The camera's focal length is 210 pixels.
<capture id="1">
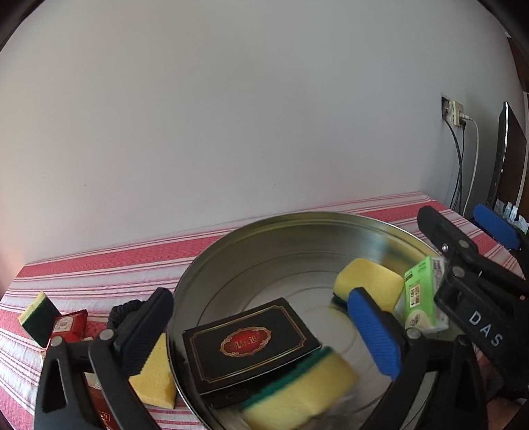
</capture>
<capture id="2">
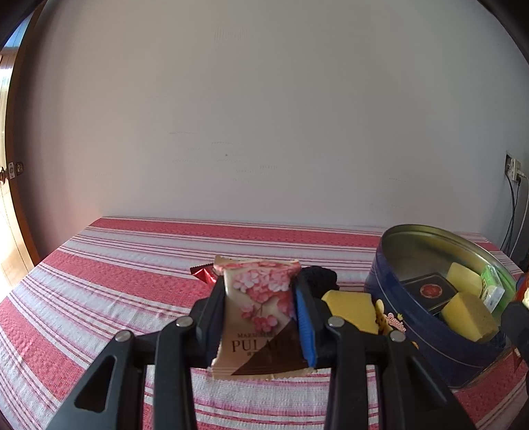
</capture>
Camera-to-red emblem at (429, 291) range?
about 6.3in
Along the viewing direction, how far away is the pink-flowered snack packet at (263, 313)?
about 3.7in
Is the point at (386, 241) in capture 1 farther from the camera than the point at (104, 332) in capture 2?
yes
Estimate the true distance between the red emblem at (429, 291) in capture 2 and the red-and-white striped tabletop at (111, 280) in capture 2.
about 15.8in
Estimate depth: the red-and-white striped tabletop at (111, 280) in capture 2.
about 9.4in
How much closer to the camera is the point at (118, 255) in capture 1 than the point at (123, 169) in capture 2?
3.6in
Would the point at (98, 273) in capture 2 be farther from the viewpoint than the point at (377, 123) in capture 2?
no
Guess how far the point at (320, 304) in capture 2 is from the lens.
about 3.5in
